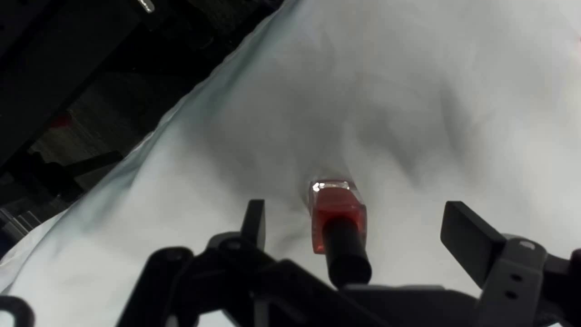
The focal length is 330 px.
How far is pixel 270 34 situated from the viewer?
0.19 metres

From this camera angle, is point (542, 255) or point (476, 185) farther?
point (476, 185)

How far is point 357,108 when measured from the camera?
7.61 inches

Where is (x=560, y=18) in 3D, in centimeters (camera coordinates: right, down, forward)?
(14.2, -7.8, 17.6)

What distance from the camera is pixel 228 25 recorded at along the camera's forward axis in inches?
37.84

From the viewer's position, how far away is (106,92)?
109.3 cm

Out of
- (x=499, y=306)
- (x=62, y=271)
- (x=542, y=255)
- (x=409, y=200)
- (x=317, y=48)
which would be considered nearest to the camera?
(x=499, y=306)

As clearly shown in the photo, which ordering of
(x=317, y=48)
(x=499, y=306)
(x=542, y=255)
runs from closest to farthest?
(x=499, y=306)
(x=542, y=255)
(x=317, y=48)

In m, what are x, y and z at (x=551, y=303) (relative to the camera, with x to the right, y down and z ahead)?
(0.088, 0.047, 0.114)

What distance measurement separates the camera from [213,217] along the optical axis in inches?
8.43

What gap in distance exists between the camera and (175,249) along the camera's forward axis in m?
0.11

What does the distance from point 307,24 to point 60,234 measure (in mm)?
211

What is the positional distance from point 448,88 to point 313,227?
4.31 inches

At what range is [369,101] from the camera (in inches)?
7.55

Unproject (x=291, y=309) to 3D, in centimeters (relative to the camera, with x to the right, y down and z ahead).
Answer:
(0.0, 3.5, 8.1)

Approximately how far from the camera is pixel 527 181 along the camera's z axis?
0.655 feet

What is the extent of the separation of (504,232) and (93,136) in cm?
123.9

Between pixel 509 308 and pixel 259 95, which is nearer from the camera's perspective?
pixel 509 308

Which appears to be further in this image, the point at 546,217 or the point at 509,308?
the point at 546,217

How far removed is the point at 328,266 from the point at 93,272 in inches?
6.95

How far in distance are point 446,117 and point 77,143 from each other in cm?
126.0

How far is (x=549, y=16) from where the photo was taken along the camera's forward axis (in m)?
0.18

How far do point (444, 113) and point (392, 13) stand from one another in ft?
0.21
